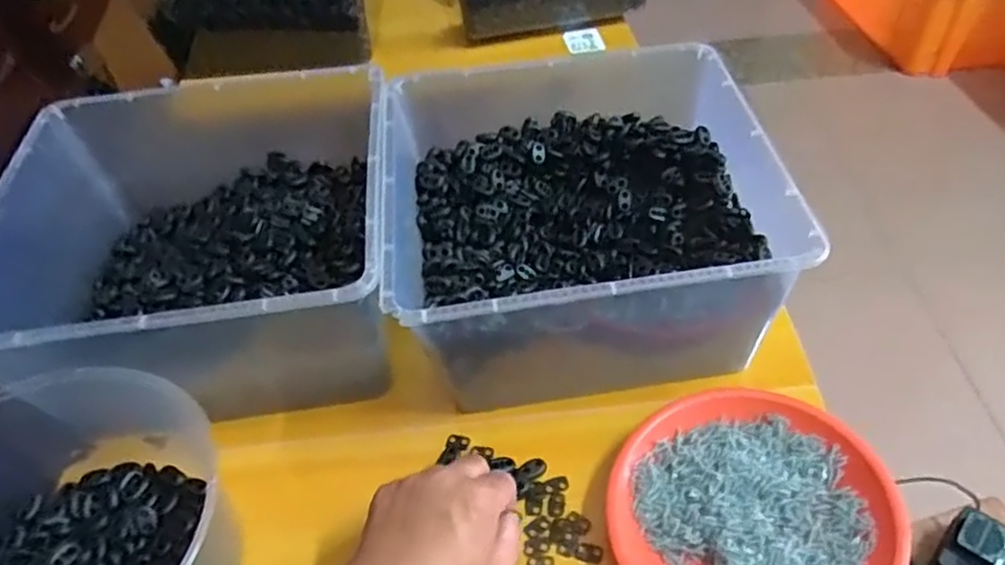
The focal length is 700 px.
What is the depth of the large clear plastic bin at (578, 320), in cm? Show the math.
Endpoints: (382, 244), (830, 244)
Real size ≈ 38.1 cm
Size in the image = 830 − 382 = 448 px
Depth = focal length × real size ÷ size in the image = 700 × 38.1 ÷ 448 = 59.5 cm
